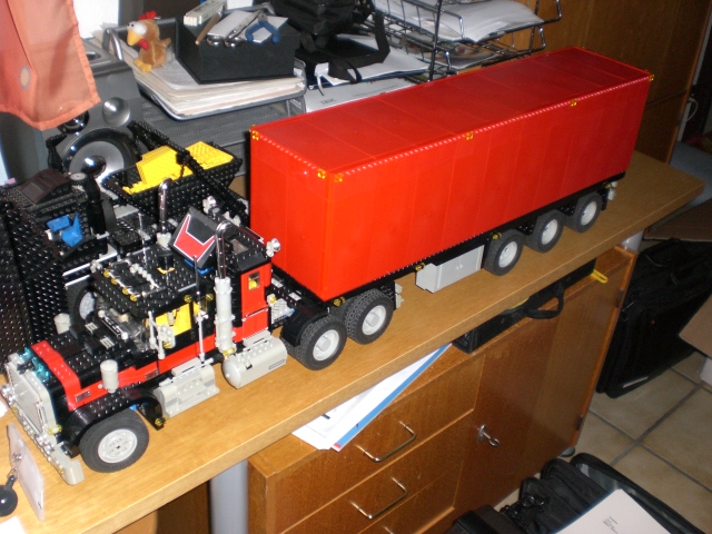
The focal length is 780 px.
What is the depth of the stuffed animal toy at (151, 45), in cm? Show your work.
Edge pixels: (133, 21), (159, 67)
Actual size ≈ 9.1 cm
Size in the image = √((159 - 133)² + (67 - 21)²) = 53 px
Distance from the camera = focal length · actual size / size in the image = 780 · 9.1 / 53 = 133.9 cm
